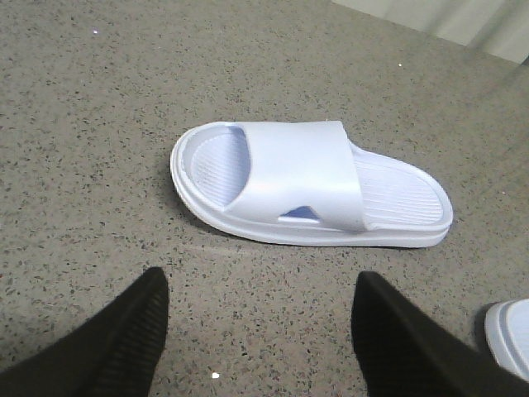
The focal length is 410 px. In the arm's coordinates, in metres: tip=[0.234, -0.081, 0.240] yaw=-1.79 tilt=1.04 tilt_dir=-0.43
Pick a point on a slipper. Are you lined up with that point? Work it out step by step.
Slipper: pixel (293, 184)
Spot straight below the gripper: (167, 385)
Error right in the image ≈ 0.055 m
Error up in the image ≈ 0.119 m
Image right, in the arm's axes = (cos(yaw), sin(yaw)) = (cos(-1.79), sin(-1.79)) = (-0.217, -0.976)
Image up, in the arm's axes = (-sin(yaw), cos(yaw)) = (0.976, -0.217)
Move = error right × image right + error up × image up = 0.055 × (-0.217, -0.976) + 0.119 × (0.976, -0.217) = (0.104, -0.080) m
Target = tip + move = (0.234, -0.081) + (0.104, -0.080) = (0.338, -0.161) m
Length of the move = √(0.104² + (-0.080)²) = 0.131 m
Lined up (within 0.02 m)? 0.131 ≥ 0.02, so no
